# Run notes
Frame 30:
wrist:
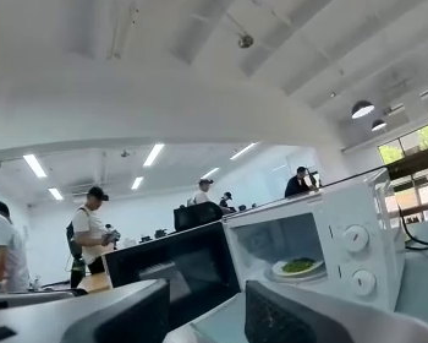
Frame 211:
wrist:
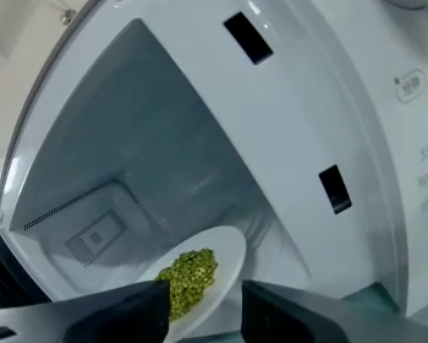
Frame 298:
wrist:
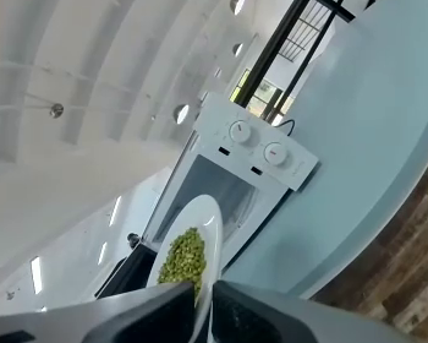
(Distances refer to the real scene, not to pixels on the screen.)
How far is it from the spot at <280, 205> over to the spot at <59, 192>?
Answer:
Roughly 2.99m
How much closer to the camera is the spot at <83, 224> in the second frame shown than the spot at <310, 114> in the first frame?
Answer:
4.75m
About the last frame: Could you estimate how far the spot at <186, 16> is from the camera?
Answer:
Roughly 3.85m
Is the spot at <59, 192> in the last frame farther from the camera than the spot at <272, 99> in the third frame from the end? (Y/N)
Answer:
N
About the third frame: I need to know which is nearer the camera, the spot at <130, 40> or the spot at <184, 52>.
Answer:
The spot at <130, 40>
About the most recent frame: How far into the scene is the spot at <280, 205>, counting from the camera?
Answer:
Roughly 0.42m
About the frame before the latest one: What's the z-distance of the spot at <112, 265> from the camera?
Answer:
Roughly 0.28m
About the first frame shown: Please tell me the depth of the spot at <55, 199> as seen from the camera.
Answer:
Roughly 4.34m
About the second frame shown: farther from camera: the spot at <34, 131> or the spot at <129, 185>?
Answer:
The spot at <129, 185>
